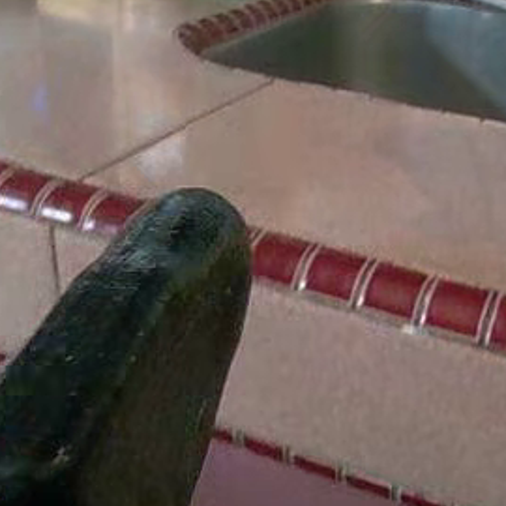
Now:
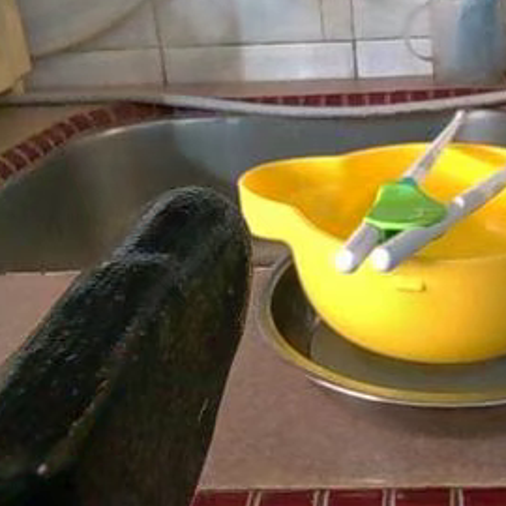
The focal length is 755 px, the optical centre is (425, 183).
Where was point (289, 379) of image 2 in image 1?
out of view
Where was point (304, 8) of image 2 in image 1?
out of view
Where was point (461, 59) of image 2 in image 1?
out of view
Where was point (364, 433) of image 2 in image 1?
out of view
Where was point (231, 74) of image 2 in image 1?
out of view
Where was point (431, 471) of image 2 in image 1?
out of view
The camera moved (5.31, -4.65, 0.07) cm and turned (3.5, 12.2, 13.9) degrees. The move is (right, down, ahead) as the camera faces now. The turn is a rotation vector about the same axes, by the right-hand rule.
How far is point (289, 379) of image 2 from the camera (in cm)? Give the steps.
Same point in image 1: out of view, so can't triangulate
Depth ≈ 27.6 cm
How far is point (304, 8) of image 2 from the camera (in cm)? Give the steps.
Same point in image 1: out of view, so can't triangulate
Depth ≈ 72.9 cm
